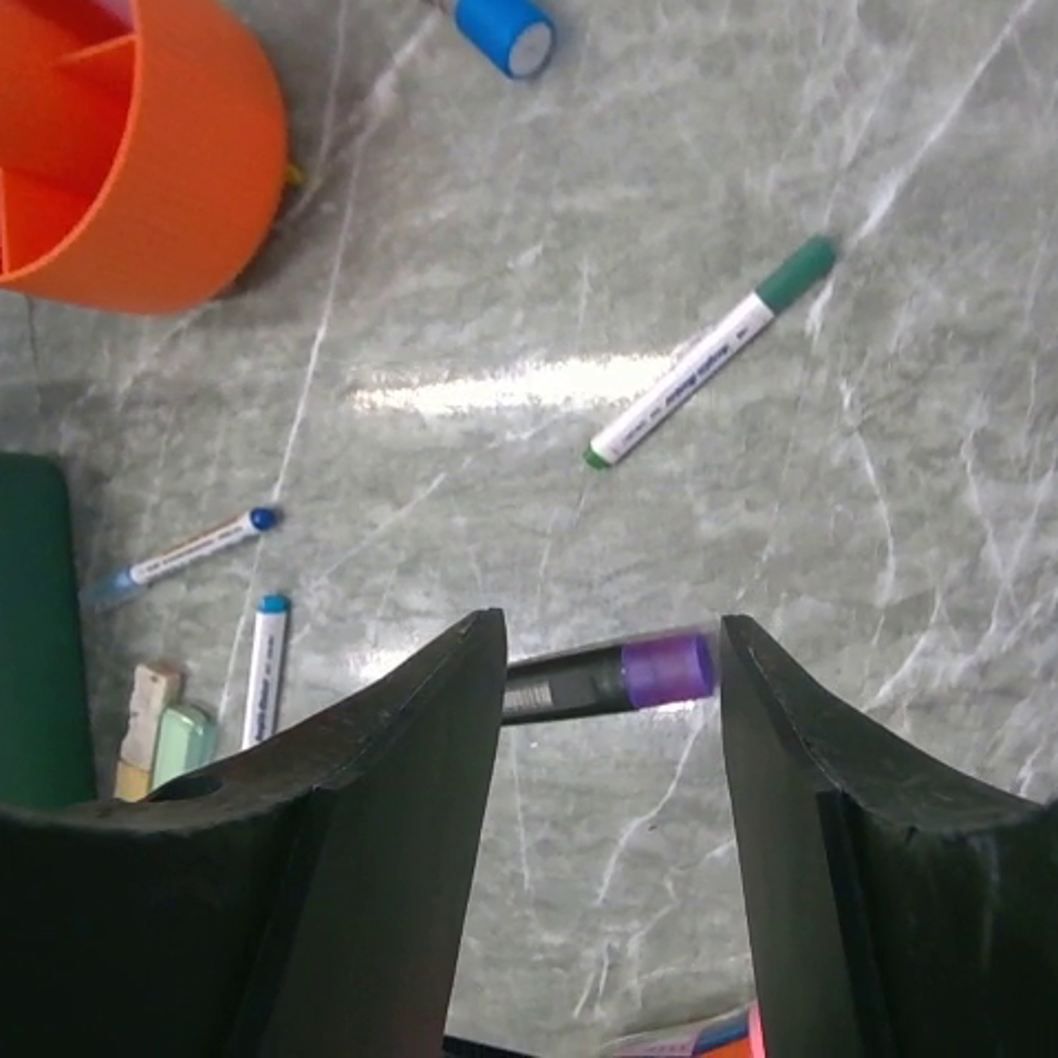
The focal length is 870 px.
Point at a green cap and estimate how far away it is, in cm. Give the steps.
Position in the image: (794, 276)
Edge pixels: (765, 304), (831, 243)
Size in the image = √((831 − 765)² + (304 − 243)²) = 90 px
Real size ≈ 3.2 cm
Depth = focal length × real size / size in the image = 870 × 3.2 / 90 = 30.9 cm
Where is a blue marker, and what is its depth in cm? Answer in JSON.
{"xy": [128, 583], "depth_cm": 44.0}
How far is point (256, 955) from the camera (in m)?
0.059
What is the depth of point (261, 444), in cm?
41.6
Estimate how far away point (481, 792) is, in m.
0.133
